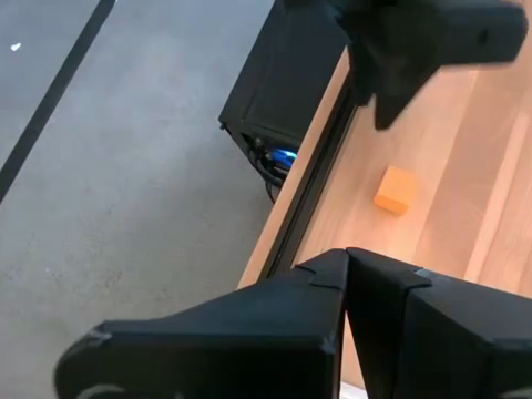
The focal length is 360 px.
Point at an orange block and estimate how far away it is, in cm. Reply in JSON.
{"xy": [394, 198], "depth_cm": 32.5}
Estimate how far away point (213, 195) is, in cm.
120.4
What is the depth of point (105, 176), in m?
1.256
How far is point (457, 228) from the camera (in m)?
0.325
